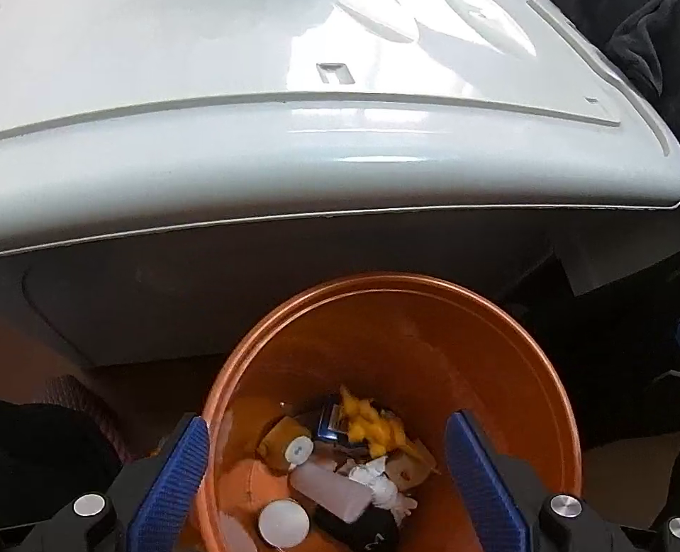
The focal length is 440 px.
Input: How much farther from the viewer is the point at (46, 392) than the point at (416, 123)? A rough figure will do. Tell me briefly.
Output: The point at (46, 392) is farther from the camera than the point at (416, 123) by 17 centimeters.
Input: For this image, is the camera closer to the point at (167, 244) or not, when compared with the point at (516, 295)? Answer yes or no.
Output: Yes.
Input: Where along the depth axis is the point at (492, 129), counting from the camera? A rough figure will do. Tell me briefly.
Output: From the viewpoint of this photo, the point at (492, 129) is 24 centimeters away.
